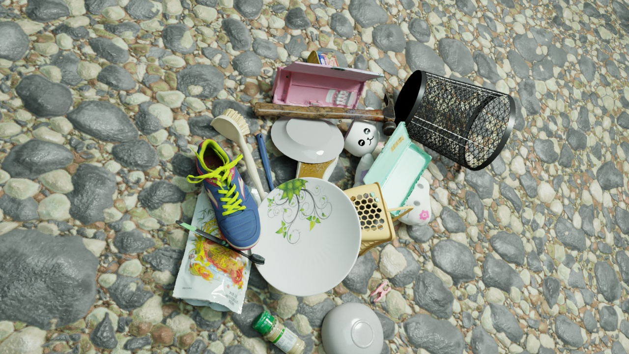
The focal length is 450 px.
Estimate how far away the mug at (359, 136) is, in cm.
110.2
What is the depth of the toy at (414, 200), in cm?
108.4
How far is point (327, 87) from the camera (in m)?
1.036
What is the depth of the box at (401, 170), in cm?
103.0
